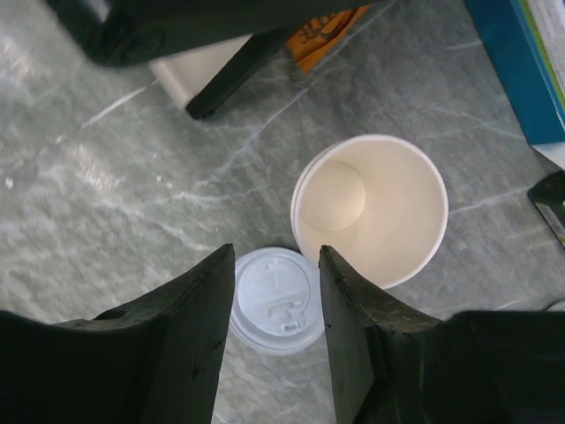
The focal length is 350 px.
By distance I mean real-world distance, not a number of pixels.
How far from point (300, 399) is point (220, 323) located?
0.271 meters

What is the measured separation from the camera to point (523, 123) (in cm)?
32.5

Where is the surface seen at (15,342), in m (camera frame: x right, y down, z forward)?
(-0.029, 0.014, 0.036)

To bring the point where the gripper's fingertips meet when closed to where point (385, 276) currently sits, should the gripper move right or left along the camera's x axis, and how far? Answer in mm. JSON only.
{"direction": "right", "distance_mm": 62}

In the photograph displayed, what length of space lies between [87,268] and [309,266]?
0.638 feet

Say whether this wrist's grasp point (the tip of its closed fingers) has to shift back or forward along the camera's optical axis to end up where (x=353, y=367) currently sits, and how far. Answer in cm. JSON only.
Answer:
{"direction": "back", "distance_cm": 7.7}

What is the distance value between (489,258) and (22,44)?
45.6cm

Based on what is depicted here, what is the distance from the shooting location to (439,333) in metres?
0.038

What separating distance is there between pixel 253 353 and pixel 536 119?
1.114 feet

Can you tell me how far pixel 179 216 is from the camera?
30.6 cm

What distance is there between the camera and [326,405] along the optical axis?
0.347m

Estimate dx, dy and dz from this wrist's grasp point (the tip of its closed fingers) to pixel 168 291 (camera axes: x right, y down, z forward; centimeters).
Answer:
(-2.7, 0.4, -5.5)

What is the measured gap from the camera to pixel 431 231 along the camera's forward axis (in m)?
0.203

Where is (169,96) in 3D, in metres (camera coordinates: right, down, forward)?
(-0.101, -0.096, 0.292)

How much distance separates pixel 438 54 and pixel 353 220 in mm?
170

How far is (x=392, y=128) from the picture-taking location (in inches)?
12.44

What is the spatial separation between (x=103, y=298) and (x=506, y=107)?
41.1 cm

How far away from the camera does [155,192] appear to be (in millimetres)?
301

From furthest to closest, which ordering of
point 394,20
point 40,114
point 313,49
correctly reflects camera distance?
point 394,20 → point 40,114 → point 313,49

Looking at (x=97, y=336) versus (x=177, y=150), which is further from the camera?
(x=177, y=150)

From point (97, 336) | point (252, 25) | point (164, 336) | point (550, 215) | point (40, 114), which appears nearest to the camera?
point (97, 336)

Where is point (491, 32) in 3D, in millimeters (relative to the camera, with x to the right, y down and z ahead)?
(178, -157, 303)

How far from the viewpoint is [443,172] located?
0.327 meters

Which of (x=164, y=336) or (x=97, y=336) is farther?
(x=164, y=336)

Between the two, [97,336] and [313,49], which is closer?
[97,336]

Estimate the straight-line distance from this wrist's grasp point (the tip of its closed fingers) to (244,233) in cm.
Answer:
16.9

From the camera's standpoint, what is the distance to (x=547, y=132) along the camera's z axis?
1.011 feet
